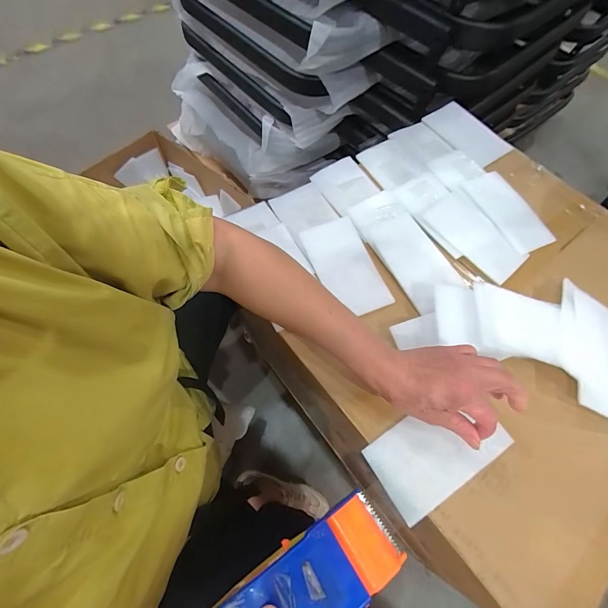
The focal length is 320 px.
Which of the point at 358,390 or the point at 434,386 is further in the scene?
the point at 358,390

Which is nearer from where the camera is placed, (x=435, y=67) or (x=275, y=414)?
(x=435, y=67)

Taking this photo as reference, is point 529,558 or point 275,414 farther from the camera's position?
point 275,414

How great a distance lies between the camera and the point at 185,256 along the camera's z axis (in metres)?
0.249

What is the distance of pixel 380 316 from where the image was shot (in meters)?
0.402

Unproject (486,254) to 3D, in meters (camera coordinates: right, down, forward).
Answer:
(0.262, -0.071, 0.458)

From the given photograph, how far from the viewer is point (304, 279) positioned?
0.978 feet

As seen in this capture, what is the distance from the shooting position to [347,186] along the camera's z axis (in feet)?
1.606

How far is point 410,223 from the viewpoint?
453mm

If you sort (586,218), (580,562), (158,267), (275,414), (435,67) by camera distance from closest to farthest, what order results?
(158,267) < (580,562) < (586,218) < (435,67) < (275,414)

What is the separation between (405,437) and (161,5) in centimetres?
246.3

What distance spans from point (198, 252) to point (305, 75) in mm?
583

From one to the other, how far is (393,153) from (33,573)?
0.613 m

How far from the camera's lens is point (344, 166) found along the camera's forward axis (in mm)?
508

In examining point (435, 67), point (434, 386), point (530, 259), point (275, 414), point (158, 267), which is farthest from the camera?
point (275, 414)

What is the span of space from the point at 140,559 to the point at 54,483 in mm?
107

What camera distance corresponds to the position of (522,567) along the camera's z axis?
11.66 inches

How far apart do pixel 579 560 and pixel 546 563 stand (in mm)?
34

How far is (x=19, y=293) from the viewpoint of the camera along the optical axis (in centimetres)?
16.0

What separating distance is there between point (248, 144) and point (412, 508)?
90.1 centimetres

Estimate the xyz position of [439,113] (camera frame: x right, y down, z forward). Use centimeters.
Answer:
(25.1, -35.4, 59.2)

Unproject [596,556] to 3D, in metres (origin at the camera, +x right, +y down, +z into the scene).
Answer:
(0.278, 0.240, 0.303)

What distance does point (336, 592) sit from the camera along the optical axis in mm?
226
